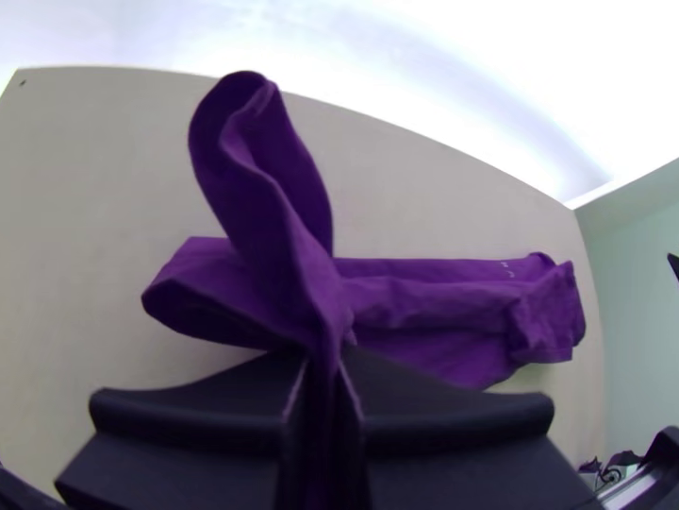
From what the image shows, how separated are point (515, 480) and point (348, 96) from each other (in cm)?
50.4

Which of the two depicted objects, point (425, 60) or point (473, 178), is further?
point (473, 178)

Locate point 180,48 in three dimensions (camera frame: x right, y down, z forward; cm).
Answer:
(-19.1, -25.7, 30.8)

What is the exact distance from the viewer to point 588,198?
94.7 cm

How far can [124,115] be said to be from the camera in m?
0.23

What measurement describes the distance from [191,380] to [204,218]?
127mm

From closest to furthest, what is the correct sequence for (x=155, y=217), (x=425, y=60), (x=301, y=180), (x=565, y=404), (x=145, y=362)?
(x=301, y=180), (x=145, y=362), (x=155, y=217), (x=425, y=60), (x=565, y=404)

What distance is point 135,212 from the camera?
8.52 inches

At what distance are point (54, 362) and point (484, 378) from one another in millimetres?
416

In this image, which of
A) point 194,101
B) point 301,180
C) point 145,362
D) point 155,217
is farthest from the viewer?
point 194,101

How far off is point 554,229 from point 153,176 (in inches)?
29.88

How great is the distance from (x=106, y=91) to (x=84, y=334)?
0.754 feet

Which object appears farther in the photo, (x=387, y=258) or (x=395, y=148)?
(x=395, y=148)

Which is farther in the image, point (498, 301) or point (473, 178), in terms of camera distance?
point (473, 178)

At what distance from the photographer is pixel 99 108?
0.22 metres

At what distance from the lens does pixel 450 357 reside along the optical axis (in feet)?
1.05

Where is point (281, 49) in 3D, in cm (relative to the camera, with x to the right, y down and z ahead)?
(-7.0, -26.3, 35.2)

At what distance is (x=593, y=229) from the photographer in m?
1.10

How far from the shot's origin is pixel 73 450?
0.447 ft

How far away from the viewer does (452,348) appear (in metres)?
0.32

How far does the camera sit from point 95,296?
183mm

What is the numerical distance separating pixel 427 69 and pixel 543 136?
1.225ft

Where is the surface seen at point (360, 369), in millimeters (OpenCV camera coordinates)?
(5, 26, 70)
